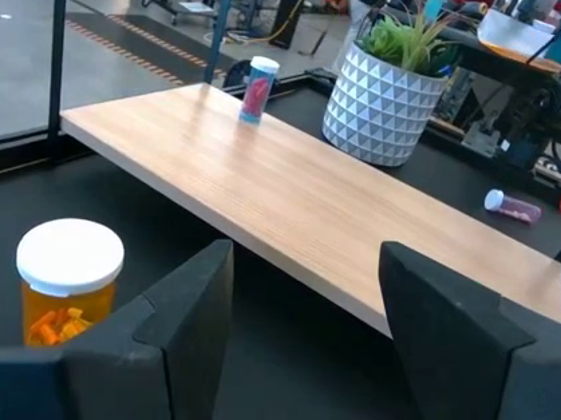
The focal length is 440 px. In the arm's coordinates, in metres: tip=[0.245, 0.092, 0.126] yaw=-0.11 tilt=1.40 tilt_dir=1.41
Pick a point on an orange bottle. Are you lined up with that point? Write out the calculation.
Orange bottle: pixel (67, 285)
Spot straight below the gripper: below the image
Error right in the image ≈ -0.076 m
Error up in the image ≈ 0.047 m
Image right, in the arm's axes = (cos(yaw), sin(yaw)) = (cos(-0.11), sin(-0.11)) = (0.994, -0.110)
Image up, in the arm's axes = (-sin(yaw), cos(yaw)) = (0.110, 0.994)
Move = error right · image right + error up · image up = -0.076 · (0.994, -0.110) + 0.047 · (0.110, 0.994) = (-0.070, 0.055) m
New position = tip + move = (0.245, 0.092) + (-0.070, 0.055) = (0.175, 0.147) m
Length of the move = √((-0.070)² + 0.055²) = 0.089 m
Lined up (within 0.02 m)? 0.089 ≥ 0.02, so no
